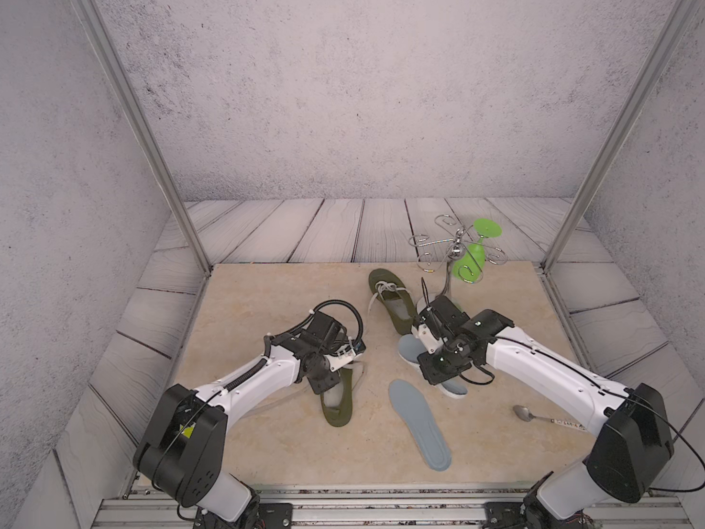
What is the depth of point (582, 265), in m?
1.095
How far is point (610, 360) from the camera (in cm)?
97.6
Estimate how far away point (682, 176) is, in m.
0.755
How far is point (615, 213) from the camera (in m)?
0.949
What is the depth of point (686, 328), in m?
0.752
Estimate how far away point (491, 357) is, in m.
0.565
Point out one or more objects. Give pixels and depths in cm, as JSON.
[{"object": "chrome metal stand", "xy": [451, 243], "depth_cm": 88.2}]
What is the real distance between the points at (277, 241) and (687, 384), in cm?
111.2
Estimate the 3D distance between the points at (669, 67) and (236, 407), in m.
1.095
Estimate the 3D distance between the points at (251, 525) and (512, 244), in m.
1.082
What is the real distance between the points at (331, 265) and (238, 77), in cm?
60.8
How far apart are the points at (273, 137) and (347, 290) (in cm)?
49.1
